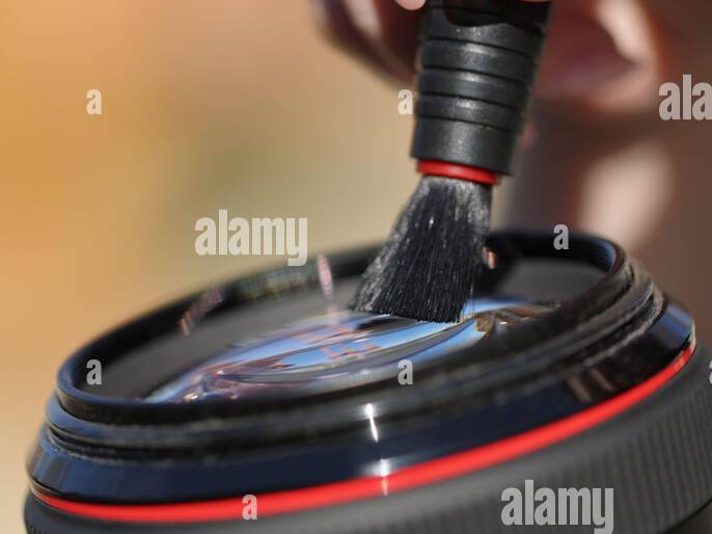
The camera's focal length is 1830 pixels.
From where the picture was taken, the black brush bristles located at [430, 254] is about 23.3 centimeters away.
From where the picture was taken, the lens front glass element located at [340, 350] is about 23.8 centimeters away.
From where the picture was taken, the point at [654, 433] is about 20.7 centimeters away.
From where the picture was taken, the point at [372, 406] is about 19.9 centimeters away.
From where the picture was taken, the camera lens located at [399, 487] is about 19.7 centimeters away.
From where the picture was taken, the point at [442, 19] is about 23.0 centimeters away.
